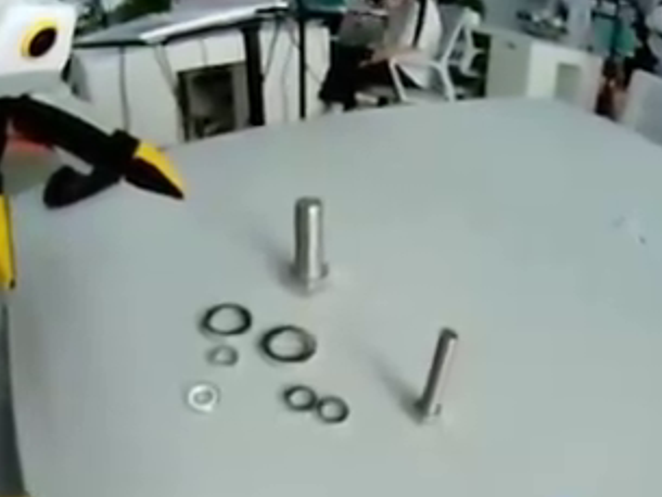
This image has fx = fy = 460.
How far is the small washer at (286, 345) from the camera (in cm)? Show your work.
Real size ~ 3.4 cm
Endpoints: (261, 345), (315, 345)
Size in pixels = 315 - 261 = 54 px
Distance from the camera = focal length * real size / size in pixels = 460 * 3.4 / 54 = 29.0 cm
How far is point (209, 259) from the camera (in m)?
0.373
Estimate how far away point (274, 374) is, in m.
0.273
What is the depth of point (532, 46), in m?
2.315
